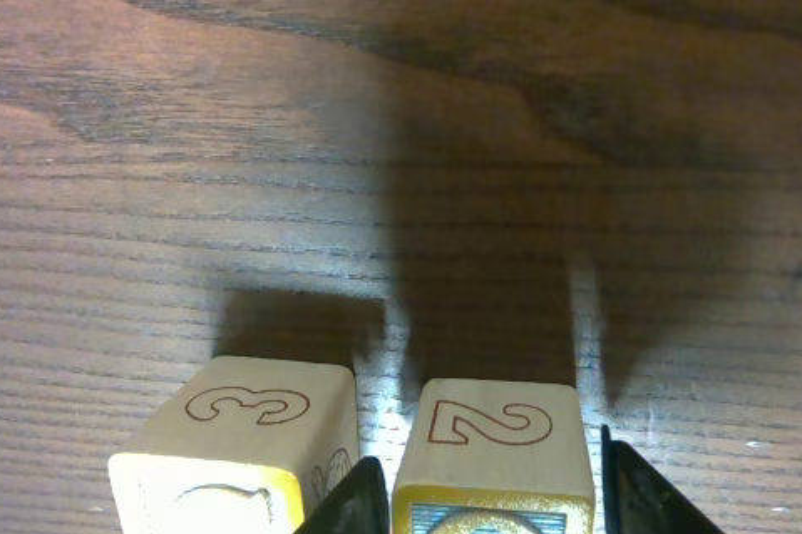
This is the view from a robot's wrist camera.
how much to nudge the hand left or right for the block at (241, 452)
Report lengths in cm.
left by 3.5
